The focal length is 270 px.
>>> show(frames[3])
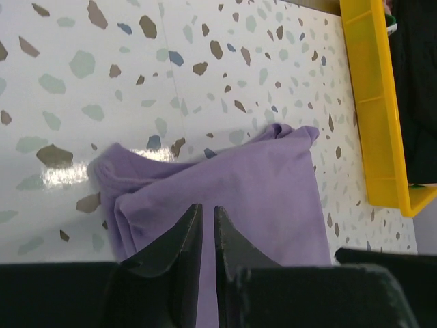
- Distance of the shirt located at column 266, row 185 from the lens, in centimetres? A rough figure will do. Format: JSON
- {"estimate_cm": 27}
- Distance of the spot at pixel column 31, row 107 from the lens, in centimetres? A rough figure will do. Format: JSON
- {"estimate_cm": 17}
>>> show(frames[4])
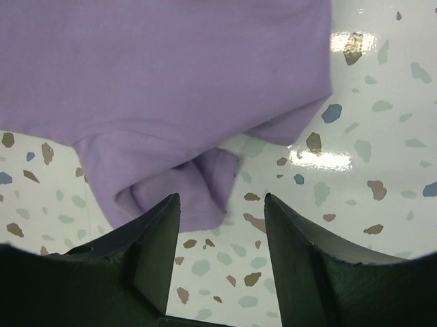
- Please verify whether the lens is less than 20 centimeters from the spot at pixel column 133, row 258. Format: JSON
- {"estimate": true}
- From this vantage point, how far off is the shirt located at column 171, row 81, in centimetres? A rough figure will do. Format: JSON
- {"estimate_cm": 21}
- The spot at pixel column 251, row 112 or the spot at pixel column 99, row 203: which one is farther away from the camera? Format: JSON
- {"estimate": "spot at pixel column 99, row 203"}
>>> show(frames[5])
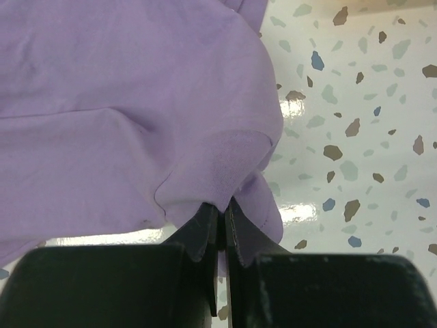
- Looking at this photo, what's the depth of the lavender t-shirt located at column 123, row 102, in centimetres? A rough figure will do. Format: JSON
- {"estimate_cm": 29}
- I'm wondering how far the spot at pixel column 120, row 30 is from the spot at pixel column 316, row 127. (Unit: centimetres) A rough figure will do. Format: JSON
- {"estimate_cm": 23}
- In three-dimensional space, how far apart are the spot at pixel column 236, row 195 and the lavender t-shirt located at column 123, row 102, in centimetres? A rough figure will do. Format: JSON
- {"estimate_cm": 20}
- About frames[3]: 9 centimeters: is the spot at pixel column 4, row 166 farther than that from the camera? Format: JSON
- {"estimate": true}
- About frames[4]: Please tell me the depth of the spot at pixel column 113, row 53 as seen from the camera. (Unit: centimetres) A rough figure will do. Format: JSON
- {"estimate_cm": 21}
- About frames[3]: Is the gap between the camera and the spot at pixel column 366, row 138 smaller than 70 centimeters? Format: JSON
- {"estimate": true}
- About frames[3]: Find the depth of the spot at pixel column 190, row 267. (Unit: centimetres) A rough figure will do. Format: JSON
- {"estimate_cm": 10}
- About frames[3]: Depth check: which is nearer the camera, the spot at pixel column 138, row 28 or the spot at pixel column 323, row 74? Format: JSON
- {"estimate": "spot at pixel column 138, row 28"}
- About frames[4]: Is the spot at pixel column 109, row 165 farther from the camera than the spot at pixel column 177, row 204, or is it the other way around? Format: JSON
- {"estimate": "spot at pixel column 109, row 165"}
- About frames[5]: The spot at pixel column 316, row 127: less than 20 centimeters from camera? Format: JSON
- {"estimate": false}
